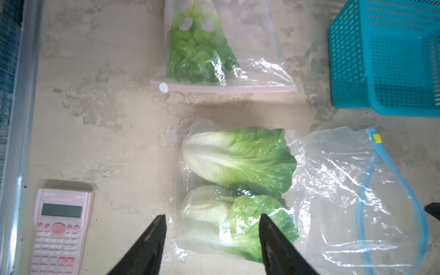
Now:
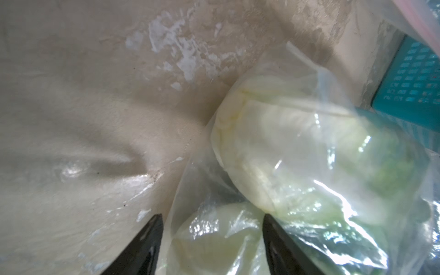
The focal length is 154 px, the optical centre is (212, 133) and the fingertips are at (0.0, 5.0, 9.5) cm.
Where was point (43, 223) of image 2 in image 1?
[141, 196]
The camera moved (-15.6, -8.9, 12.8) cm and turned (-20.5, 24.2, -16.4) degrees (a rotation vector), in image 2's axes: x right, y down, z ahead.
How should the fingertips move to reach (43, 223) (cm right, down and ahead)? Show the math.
Match in image 1: (141, 196)
Lens distortion: small
Without the rotation = (141, 196) rotated by (20.5, -24.2, 16.4) degrees = (32, 109)
Shift in y = 109 - 223 = -114 px
Pixels from centre = 109 - 133 = -24 px
Depth = (focal length · move down - pixels from centre · move ahead) / shift = (154 · (-8.9) - (-24) · 12.8) / (-114) = (-1370.6 - (-307.2)) / (-114) = -1063.4 / (-114) = 9.3 cm
Right of the camera ≈ -10.2 cm
Down from the camera ≈ 5.1 cm
From the fingertips = (right, down, depth) - fingertips = (-10.2, 5.1, 9.3) - (0.0, 5.0, 9.5) = (-10.2, 0.1, -0.2) cm
Is that point where the fingertips would close? no
